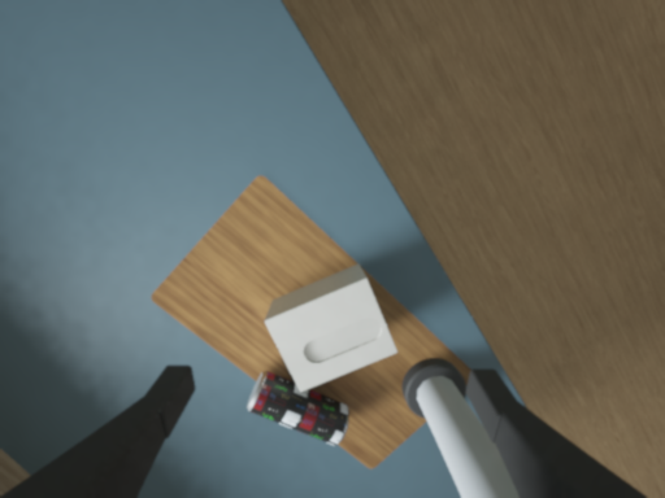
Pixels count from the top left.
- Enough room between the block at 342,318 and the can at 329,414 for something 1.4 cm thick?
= Yes
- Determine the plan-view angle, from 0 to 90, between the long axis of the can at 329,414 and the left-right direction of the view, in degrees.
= 28
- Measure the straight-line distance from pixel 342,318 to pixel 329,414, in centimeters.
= 15.0
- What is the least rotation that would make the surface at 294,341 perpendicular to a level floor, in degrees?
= 90
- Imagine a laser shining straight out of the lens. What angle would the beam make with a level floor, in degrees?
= 78
